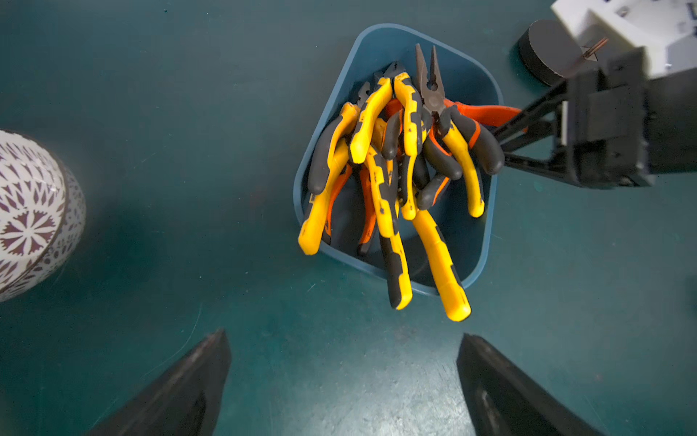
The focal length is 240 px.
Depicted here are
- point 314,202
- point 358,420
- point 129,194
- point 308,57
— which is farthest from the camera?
point 308,57

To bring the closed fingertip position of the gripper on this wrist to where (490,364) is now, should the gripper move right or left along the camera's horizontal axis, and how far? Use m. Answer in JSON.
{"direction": "right", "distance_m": 0.045}

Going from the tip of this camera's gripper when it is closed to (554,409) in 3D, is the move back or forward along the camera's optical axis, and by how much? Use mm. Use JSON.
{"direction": "back", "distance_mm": 36}

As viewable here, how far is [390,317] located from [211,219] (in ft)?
0.617

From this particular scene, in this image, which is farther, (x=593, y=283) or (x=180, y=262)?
(x=593, y=283)

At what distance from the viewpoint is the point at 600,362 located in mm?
254

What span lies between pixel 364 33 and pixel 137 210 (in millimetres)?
258

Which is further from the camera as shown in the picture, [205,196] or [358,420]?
[205,196]

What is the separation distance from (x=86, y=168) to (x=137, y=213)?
0.063 metres

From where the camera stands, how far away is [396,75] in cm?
22.2

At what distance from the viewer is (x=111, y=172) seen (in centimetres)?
22.5

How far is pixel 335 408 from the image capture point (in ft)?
0.659

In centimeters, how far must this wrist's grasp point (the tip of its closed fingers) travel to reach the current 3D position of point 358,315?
13.7

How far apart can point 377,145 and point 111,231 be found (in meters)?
0.239

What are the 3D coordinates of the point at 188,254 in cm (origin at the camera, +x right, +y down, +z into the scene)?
(-13.8, 3.6, 21.5)

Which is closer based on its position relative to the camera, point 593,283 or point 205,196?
point 205,196

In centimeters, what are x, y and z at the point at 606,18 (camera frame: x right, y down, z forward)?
(16.2, -11.1, 15.0)

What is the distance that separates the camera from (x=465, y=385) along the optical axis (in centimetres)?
9.2

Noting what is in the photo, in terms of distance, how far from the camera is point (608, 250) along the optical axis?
0.979 ft

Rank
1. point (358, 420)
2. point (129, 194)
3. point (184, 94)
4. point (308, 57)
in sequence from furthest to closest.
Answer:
point (308, 57) > point (184, 94) > point (129, 194) > point (358, 420)

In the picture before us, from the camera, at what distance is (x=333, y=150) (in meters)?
0.184

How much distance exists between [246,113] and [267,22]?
13.3cm

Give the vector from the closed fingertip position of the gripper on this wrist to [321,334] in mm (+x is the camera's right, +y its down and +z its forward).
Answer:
(-20, 52, 120)

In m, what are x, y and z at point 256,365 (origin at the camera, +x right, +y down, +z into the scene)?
(-0.072, 0.119, 0.200)

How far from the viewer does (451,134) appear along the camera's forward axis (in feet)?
0.655

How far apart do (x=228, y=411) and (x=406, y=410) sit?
14.5 centimetres

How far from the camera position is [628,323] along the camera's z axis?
10.76 inches
